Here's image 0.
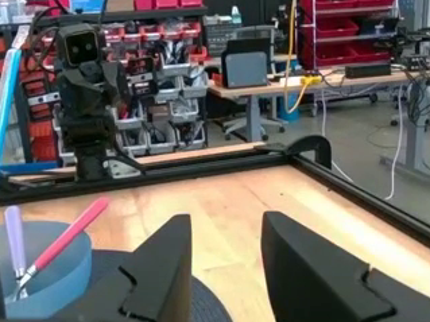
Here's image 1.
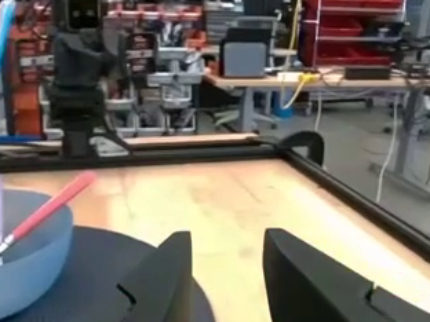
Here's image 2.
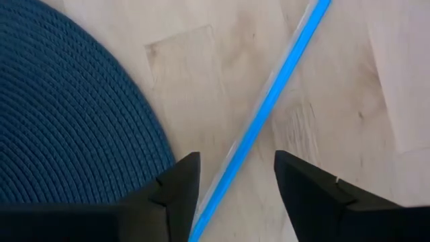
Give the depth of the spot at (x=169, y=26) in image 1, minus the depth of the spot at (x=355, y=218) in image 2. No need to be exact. 226 cm
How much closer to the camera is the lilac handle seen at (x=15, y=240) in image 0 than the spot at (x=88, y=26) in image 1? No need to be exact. 13 cm
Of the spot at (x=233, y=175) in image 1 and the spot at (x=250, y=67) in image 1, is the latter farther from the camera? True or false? True
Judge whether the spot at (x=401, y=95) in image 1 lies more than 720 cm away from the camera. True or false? False
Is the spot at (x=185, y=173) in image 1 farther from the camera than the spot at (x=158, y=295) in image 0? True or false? True
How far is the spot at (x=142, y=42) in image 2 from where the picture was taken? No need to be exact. 14 cm
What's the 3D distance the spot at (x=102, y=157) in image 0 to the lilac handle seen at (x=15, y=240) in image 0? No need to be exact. 33 cm
